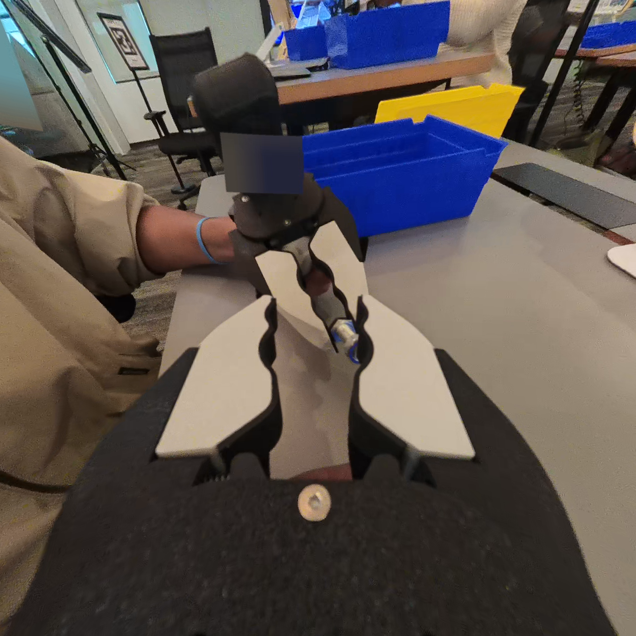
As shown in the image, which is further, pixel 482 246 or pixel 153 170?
pixel 153 170

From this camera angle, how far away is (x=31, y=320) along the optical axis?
247 mm

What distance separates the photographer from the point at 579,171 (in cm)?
50.1

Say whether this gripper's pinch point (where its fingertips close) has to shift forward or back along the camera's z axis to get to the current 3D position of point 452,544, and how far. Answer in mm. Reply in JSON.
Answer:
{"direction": "back", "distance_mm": 99}

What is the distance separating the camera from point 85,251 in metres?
0.345

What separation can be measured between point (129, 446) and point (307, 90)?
0.789m

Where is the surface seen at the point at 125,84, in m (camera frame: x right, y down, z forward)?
(-2.713, -3.286, 3.752)

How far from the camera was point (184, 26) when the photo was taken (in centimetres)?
351.9

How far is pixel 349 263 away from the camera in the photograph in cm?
19.3

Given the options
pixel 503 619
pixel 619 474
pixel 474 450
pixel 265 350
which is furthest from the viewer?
pixel 619 474

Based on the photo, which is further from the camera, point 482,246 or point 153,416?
point 482,246

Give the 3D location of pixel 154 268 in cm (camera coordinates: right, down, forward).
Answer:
(-24.3, -7.4, 39.8)

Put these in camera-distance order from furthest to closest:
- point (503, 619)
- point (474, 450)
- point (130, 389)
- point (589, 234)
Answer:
point (589, 234)
point (130, 389)
point (474, 450)
point (503, 619)

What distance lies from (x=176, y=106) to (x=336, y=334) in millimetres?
2740

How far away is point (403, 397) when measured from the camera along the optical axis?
7.4 centimetres

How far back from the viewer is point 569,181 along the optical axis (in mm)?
477

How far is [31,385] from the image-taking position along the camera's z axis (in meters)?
0.232

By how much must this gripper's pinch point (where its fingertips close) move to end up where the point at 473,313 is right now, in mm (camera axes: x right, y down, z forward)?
(170, 5, 147)

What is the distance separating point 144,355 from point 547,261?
0.534 m

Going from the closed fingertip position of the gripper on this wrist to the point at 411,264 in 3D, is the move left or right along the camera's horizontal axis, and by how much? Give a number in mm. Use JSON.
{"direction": "right", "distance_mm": 127}

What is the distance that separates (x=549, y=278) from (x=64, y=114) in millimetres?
5051

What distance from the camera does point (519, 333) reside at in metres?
0.268

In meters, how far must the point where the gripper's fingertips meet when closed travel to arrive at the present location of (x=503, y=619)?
0.121

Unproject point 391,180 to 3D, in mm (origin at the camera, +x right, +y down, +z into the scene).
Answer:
(95, -180, 349)

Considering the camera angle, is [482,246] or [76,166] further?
[76,166]

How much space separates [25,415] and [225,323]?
26.5 centimetres

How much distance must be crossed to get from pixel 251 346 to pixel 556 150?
10.286 feet
